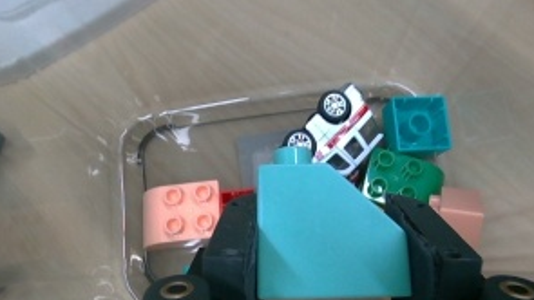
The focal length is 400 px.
1. Trimming the image from the top edge downward, which of the white toy car or the pink brick @ (181,212) stays visible longer?
the pink brick
2. After spinning the image a half circle, would the green brick @ (400,174) lie right or left of centre?
left
3. Reading the picture like a line of English text, which of the white toy car or the pink brick @ (181,212) would you reach first?
the pink brick
4. Exchanging the pink brick @ (181,212) with the white toy car, does the white toy car travel toward the image's right or left side?
left
